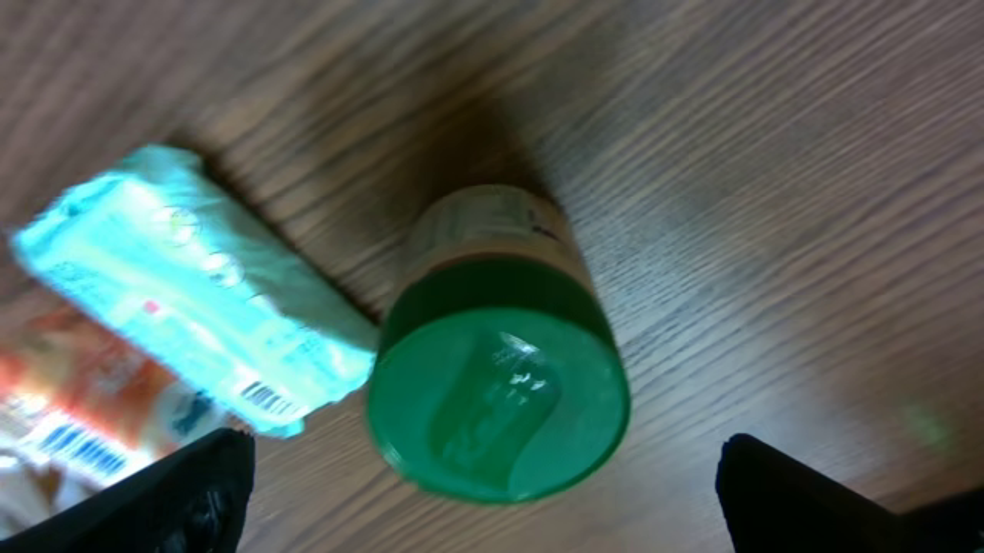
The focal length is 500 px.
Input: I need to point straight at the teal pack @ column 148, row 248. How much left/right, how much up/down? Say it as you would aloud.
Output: left four inches, then up one inch
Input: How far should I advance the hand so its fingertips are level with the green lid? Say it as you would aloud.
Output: one inch
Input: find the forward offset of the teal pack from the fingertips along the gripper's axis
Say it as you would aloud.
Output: three inches
